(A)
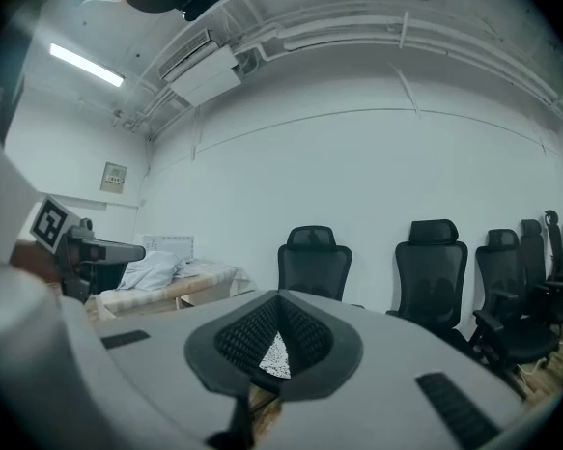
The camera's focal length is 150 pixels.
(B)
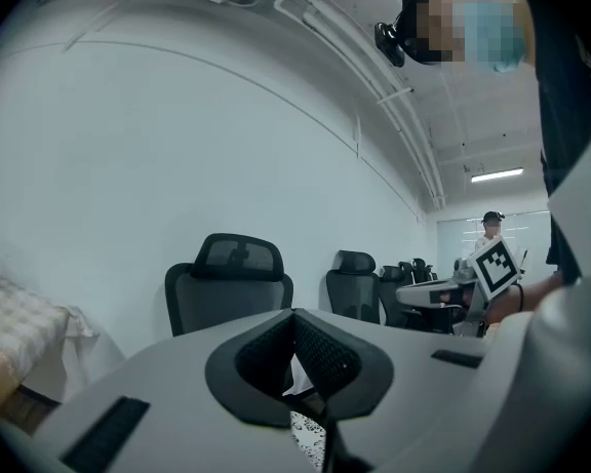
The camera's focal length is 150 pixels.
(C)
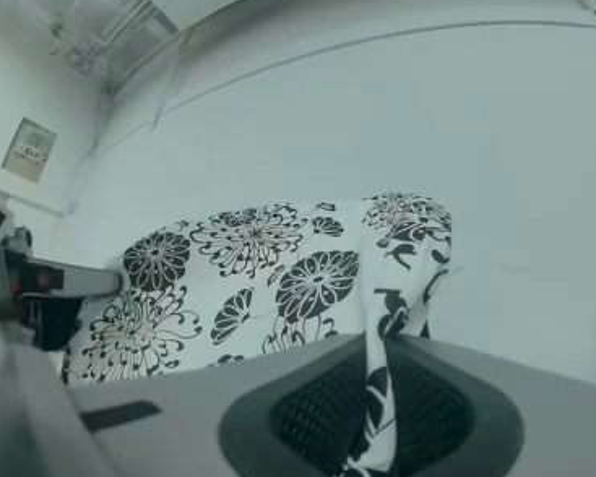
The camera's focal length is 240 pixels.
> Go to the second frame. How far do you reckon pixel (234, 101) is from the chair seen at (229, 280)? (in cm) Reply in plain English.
About 94.4 centimetres apart.
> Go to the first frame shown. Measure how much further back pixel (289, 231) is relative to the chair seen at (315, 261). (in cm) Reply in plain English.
19.1 centimetres.
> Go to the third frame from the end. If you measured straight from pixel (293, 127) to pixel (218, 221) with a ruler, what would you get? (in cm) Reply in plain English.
My estimate is 117.5 centimetres.
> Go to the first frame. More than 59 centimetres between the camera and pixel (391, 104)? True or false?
true
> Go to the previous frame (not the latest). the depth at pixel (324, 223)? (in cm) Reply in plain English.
Depth: 101.9 centimetres.
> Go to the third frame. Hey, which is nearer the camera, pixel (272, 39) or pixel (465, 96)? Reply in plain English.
It looks like pixel (465, 96) is nearer.
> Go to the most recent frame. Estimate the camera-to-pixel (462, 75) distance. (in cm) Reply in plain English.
Close to 18.5 centimetres.
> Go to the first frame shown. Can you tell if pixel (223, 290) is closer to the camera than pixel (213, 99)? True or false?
true
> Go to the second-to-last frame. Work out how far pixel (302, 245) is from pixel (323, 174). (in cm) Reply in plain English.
54.0 centimetres
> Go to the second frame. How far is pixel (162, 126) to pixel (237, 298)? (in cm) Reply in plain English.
81.3 centimetres
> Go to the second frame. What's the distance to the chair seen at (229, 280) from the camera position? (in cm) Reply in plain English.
Maybe 55.7 centimetres.
